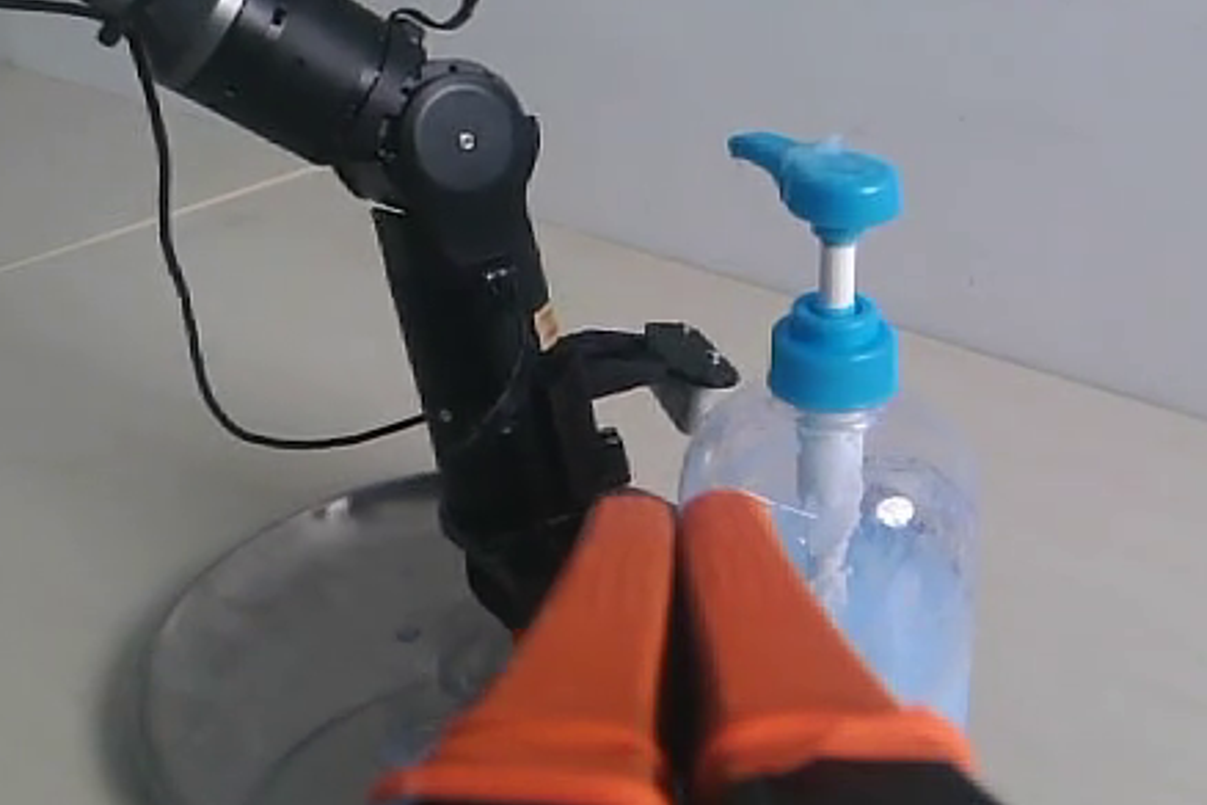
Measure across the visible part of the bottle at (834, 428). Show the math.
Actual span ≈ 7.7 cm
Opposite edges: (702, 425), (953, 432)
Span in the image = √((953 − 702)² + (432 − 425)²) = 251 px
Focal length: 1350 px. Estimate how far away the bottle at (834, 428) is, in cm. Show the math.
Depth = focal length × actual span ÷ span in the image = 1350 × 7.7 ÷ 251 = 41.4 cm
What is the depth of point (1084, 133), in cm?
74.5
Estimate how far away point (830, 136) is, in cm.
84.4
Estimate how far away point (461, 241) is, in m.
0.459
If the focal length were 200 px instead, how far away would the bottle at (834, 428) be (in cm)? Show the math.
Depth = focal length × actual span ÷ span in the image = 200 × 7.7 ÷ 251 = 6.1 cm
